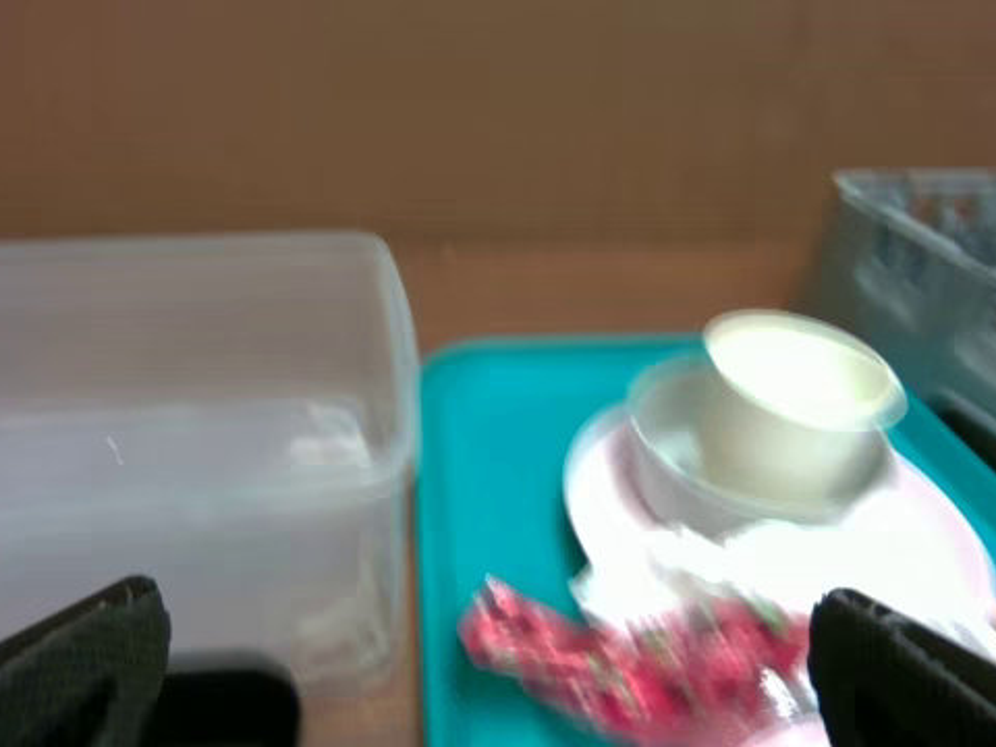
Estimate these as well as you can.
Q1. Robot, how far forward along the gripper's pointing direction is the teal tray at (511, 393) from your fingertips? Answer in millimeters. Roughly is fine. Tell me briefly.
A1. Looks like 299 millimetres.

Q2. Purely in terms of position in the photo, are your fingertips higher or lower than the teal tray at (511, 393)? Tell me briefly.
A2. The fingertips are lower in the photo.

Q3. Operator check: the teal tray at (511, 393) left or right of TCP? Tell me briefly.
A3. Right, that's it.

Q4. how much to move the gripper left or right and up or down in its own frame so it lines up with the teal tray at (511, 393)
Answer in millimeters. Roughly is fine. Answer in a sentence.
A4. You'd move 12 millimetres to the right and 121 millimetres down.

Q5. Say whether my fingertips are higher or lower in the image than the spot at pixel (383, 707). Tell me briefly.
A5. The fingertips are higher in the image.

